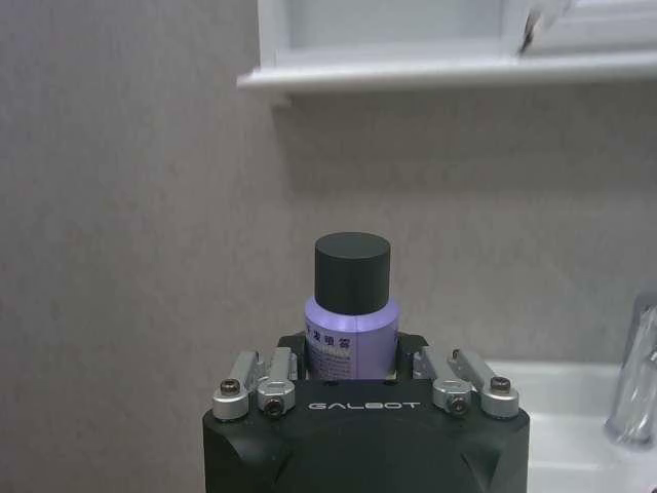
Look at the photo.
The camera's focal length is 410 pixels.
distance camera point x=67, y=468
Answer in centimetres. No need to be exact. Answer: 70cm
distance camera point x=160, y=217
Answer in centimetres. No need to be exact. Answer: 56cm
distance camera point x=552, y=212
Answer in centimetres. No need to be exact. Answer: 50cm
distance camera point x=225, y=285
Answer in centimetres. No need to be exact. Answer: 58cm
